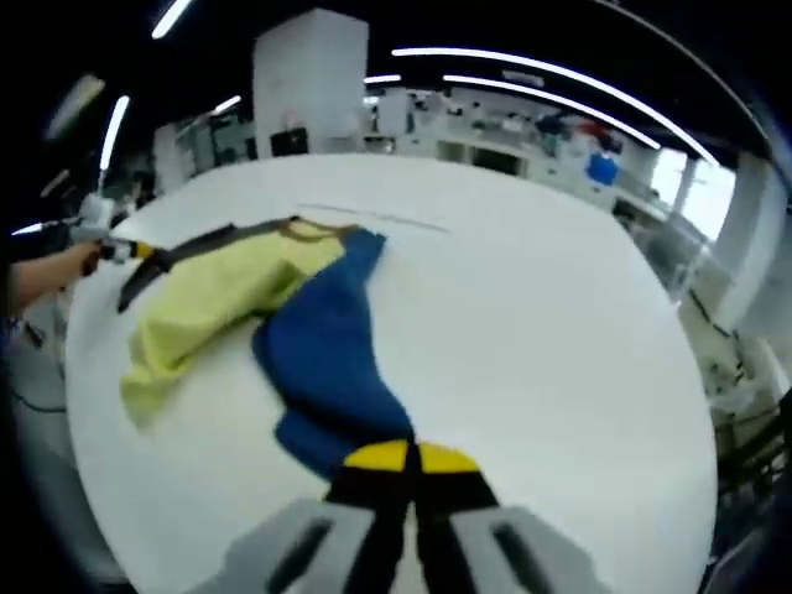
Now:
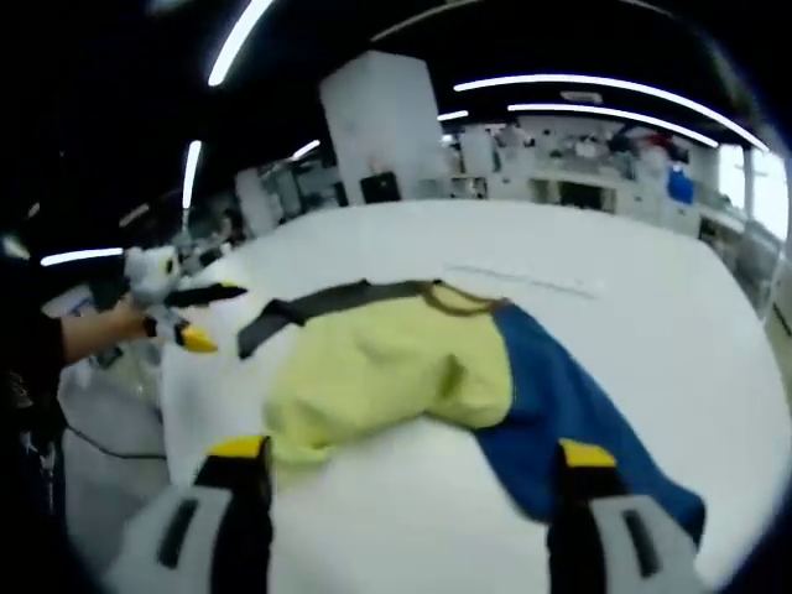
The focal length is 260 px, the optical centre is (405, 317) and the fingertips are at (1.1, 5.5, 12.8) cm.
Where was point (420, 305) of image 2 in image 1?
[275, 237]
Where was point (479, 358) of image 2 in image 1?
[307, 267]
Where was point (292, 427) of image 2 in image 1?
[148, 352]
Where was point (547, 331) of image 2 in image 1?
[388, 253]
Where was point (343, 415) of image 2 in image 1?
[186, 326]
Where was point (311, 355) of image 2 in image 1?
[170, 292]
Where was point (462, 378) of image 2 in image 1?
[291, 282]
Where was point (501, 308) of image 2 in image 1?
[349, 233]
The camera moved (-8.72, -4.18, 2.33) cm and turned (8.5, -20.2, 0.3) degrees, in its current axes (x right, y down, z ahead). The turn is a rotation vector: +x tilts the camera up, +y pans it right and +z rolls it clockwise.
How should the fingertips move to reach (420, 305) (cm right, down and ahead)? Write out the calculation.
In image 1: (275, 237)
Lens distortion: too large to triangulate
Depth ~ 37.5 cm
Right of the camera = (x - centre x) * depth / focal length = (420 - 405) * 37.5 / 260 = 2.2 cm
Down from the camera = (y - centre y) * depth / focal length = (305 - 317) * 37.5 / 260 = -1.7 cm
From the fingertips = (right, down, depth) - fingertips = (2.2, -1.7, 37.5) - (1.1, 5.5, 12.8) = (1.1, -7.2, 24.7) cm
Between the fingers? no
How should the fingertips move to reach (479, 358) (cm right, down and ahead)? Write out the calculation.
In image 1: (307, 267)
Lens distortion: too large to triangulate
Depth ~ 26.6 cm
Right of the camera ~ 7.8 cm
Down from the camera ~ 4.4 cm
From the fingertips = (right, down, depth) - fingertips = (7.8, 4.4, 26.6) - (1.1, 5.5, 12.8) = (6.7, -1.1, 13.8) cm
Between the fingers? no
